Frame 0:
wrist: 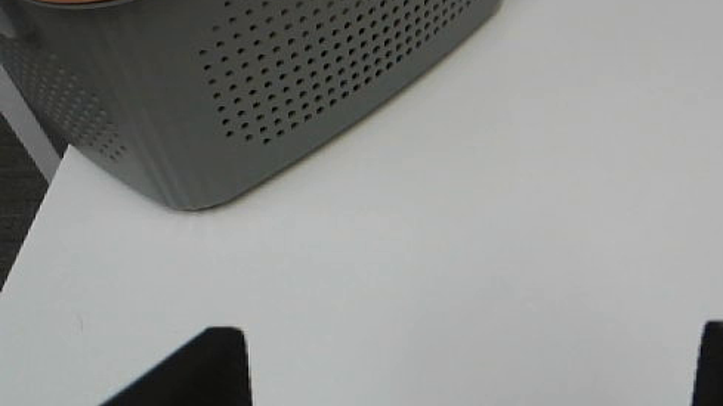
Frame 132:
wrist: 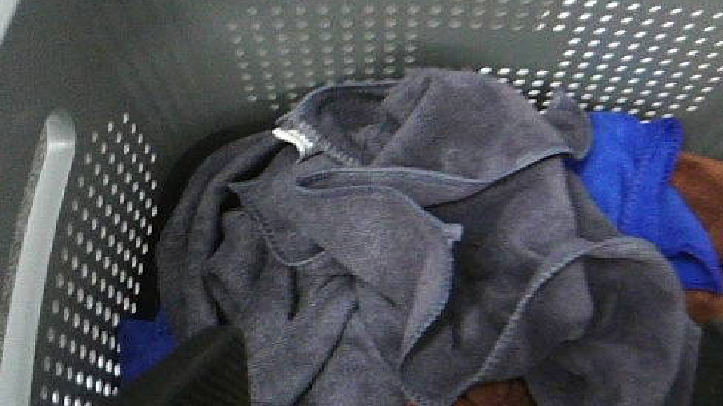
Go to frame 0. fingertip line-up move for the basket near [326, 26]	left 8cm, then up 1cm
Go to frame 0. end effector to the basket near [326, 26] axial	34cm
